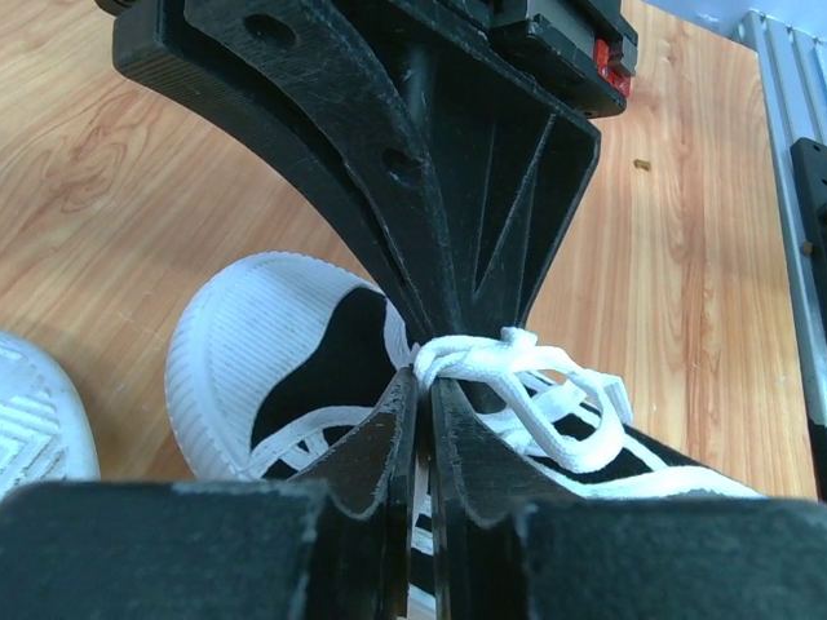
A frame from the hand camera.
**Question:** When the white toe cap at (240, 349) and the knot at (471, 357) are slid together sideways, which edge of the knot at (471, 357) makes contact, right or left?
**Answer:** left

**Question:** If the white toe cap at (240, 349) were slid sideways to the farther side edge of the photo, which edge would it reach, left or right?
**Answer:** right

